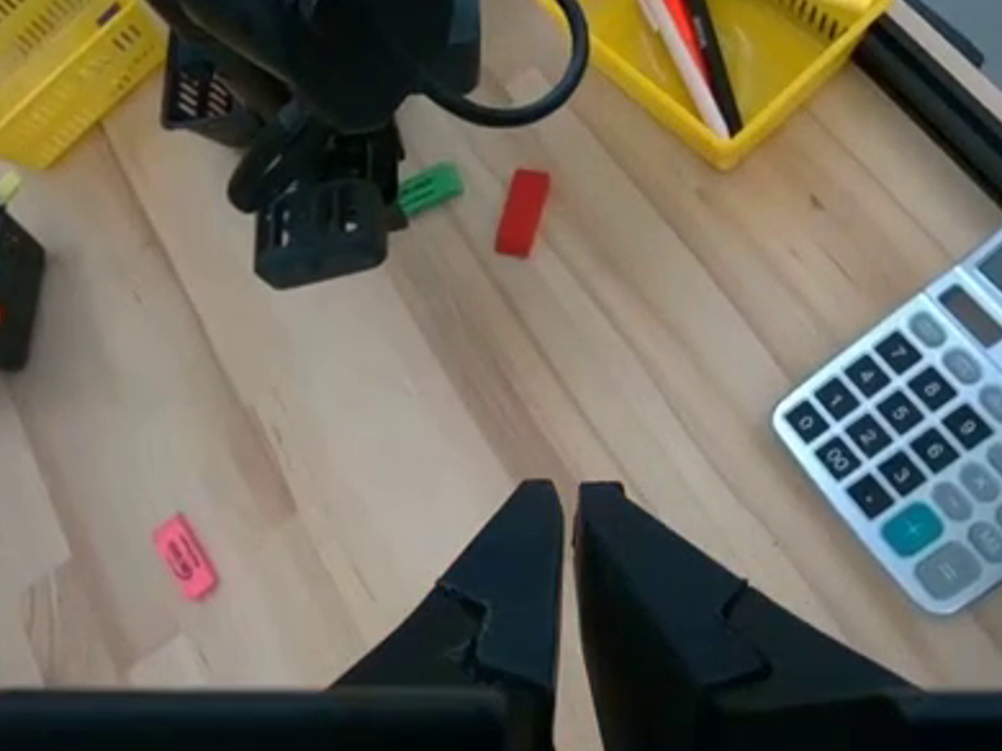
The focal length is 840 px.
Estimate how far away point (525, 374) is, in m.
0.45
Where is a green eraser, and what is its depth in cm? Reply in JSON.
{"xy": [430, 186], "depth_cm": 48.7}
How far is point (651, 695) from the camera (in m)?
0.07
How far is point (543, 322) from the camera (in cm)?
45.4
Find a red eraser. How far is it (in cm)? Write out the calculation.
Pixel: (527, 194)
Opposite edges: (510, 253), (535, 169)
Size in the image = √((535 − 510)² + (253 − 169)²) = 88 px
True size ≈ 5.0 cm
Distance = focal length × true size ÷ size in the image = 840 × 5.0 ÷ 88 = 47.7 cm
